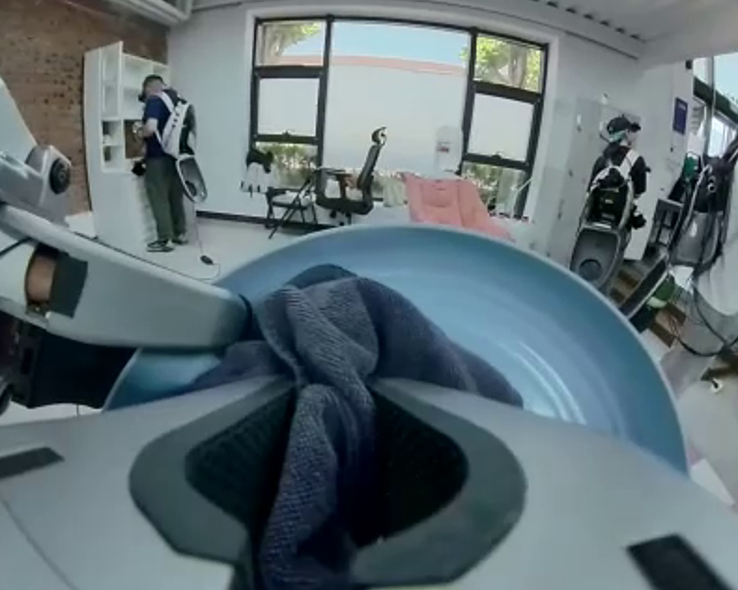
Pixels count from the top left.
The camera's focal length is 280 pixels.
If I'm looking through this camera, how far away is the cloth at (324,404) (meters)?
0.09m

Would you say the spot at (378,116) is behind the spot at (118,239), depth-wise, from the camera's view? Write 1 for yes and 0 for no.
1

How far off is the spot at (126,116) from whoever took this picture (meters)?
1.84m

I want to know how far the spot at (514,213) is from the camera. Report lengths in meters.
3.16m

